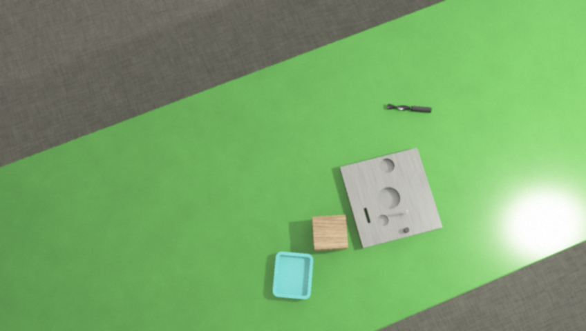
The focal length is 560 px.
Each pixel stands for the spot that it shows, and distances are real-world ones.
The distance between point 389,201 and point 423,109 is 18.1 cm.
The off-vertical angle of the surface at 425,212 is 90°.
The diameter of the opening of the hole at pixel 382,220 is 2.0 cm.
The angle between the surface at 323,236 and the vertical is 90°.
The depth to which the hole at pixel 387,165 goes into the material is 1.1 cm.
